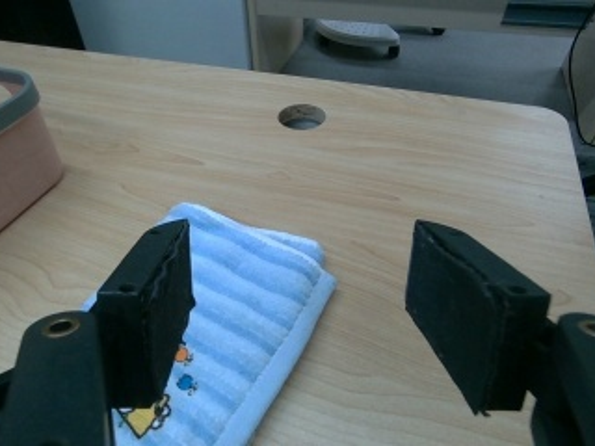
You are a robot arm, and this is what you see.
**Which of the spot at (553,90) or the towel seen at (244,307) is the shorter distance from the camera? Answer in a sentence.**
Weighing the spot at (553,90) against the towel seen at (244,307) for camera distance, the nearer is the towel seen at (244,307).

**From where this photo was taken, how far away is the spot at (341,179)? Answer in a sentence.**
Measured from the camera, the spot at (341,179) is 347 mm away.

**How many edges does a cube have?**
Twelve edges

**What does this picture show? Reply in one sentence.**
A folded light blue towel with small colourful designs lies on a wood-grain table between the two dark jaws of a gripper, with part of a pink container at the left edge.

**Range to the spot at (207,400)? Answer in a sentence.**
Judging by eye, the spot at (207,400) is 201 mm from the camera.

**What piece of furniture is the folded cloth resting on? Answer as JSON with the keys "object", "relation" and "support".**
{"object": "folded cloth", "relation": "on", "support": "table"}

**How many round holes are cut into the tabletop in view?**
Just one

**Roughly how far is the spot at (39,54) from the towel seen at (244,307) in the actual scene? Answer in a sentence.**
The direct distance between the spot at (39,54) and the towel seen at (244,307) works out to 545 mm.

